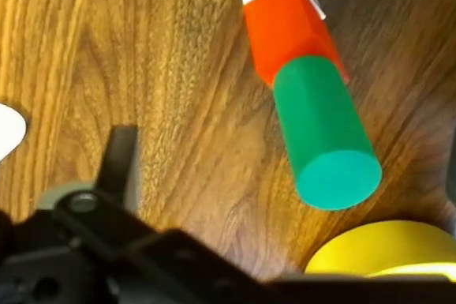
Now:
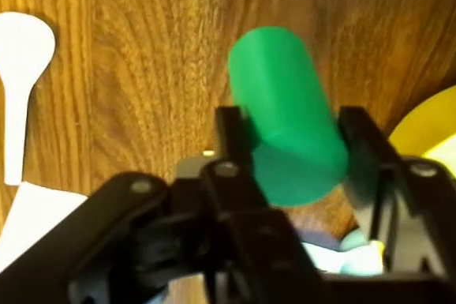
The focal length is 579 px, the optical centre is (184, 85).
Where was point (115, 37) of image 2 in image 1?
[81, 133]
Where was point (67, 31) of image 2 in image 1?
[38, 121]
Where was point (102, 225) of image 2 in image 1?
on the gripper
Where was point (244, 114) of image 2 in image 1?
moved
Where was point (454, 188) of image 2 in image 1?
on the gripper
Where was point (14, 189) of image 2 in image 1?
out of view
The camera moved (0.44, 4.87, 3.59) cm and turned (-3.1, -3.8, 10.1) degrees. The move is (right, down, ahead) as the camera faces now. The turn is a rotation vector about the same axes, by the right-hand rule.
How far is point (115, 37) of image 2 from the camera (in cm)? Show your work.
In image 1: (81, 133)
Lens distortion: small
Without the rotation = (81, 133) rotated by (3.1, 3.8, -10.1) degrees = (127, 115)
Parallax in y = 115 - 37 = 78 px
Pixels from centre = 115 - 85 = 30 px
Depth = (focal length * move down - pixels from centre * move ahead) / parallax = (579 * 4.87 - 30 * 3.59) / 78 = (2819.73 - 107.7) / 78 = 2712.03 / 78 = 34.8 cm
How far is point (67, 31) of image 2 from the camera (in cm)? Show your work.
In image 1: (38, 121)
Lens distortion: small
Without the rotation = (38, 121) rotated by (3.1, 3.8, -10.1) degrees = (84, 111)
Parallax in y = 111 - 31 = 80 px
Pixels from centre = 111 - 85 = 26 px
Depth = (focal length * move down - pixels from centre * move ahead) / parallax = (579 * 4.87 - 26 * 3.59) / 80 = (2819.73 - 93.34) / 80 = 2726.39 / 80 = 34.1 cm
